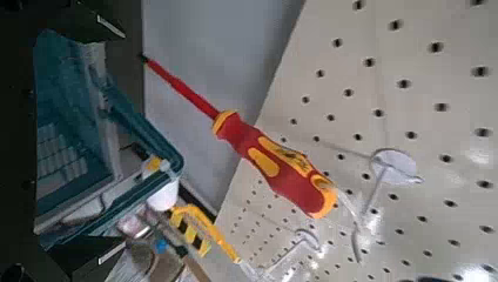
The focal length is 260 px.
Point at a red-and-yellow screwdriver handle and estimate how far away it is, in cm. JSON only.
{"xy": [296, 181], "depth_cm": 15.9}
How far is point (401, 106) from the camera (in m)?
0.192
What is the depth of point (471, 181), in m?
0.187
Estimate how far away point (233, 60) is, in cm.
31.3
